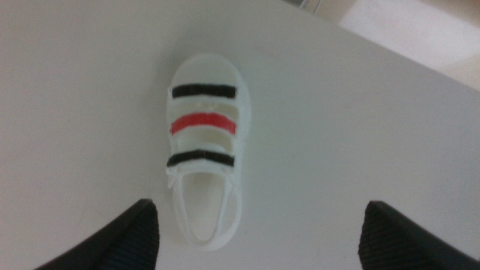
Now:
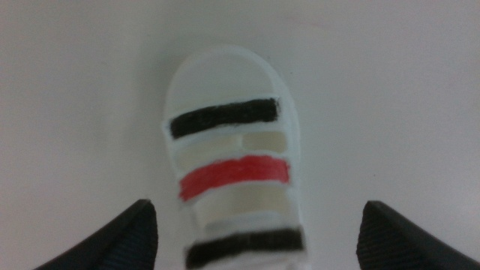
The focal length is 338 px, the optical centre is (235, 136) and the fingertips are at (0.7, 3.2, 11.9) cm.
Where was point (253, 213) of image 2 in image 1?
[210, 143]
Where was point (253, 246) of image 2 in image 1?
[206, 157]
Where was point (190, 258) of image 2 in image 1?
[169, 161]
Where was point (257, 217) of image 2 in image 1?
[212, 146]
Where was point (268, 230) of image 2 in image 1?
[216, 152]
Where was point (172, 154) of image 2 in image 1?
[170, 108]
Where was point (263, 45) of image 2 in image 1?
[239, 61]
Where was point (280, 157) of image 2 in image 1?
[232, 120]
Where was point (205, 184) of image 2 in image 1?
[186, 123]
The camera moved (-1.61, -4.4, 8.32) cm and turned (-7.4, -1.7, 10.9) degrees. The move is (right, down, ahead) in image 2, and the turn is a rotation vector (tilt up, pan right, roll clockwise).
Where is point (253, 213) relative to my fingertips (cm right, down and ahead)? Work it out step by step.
Match in image 1: (210, 143)
Lens distortion: small
Corrected for the turn = (210, 143) rotated by (7.4, 1.7, -10.9) degrees = (218, 103)
Parallax in y = 103 − 213 = -110 px
Pixels from centre = 103 − 136 = -33 px
Depth = (focal length × move down − pixels from centre × move ahead) / parallax = (338 × (-4.4) − (-33) × 8.32) / (-110) = (-1487.2 − (-274.56)) / (-110) = -1212.64 / (-110) = 11.0 cm
Right of the camera = (x − centre x) × depth / focal length = (253 − 235) × 11.0 / 338 = 0.6 cm
Down from the camera = (y − centre y) × depth / focal length = (213 − 136) × 11.0 / 338 = 2.5 cm
From the fingertips = (right, down, depth) − fingertips = (0.6, 2.5, 11.0) − (0.7, 3.2, 11.9) = (-0.1, -0.7, -0.9) cm
Would the fingertips close on that exact spot? yes
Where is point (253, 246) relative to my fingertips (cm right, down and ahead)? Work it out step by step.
Match in image 1: (206, 157)
Lens distortion: small
Corrected for the turn = (206, 157) rotated by (7.4, 1.7, -10.9) degrees = (216, 118)
Parallax in y = 118 − 246 = -128 px
Pixels from centre = 118 − 136 = -18 px
Depth = (focal length × move down − pixels from centre × move ahead) / parallax = (338 × (-4.4) − (-18) × 8.32) / (-128) = (-1487.2 − (-149.76)) / (-128) = -1337.44 / (-128) = 10.4 cm
Right of the camera = (x − centre x) × depth / focal length = (253 − 235) × 10.4 / 338 = 0.6 cm
Down from the camera = (y − centre y) × depth / focal length = (246 − 136) × 10.4 / 338 = 3.4 cm
From the fingertips = (right, down, depth) − fingertips = (0.6, 3.4, 10.4) − (0.7, 3.2, 11.9) = (-0.1, 0.2, -1.5) cm
Would the fingertips close on that exact spot? yes
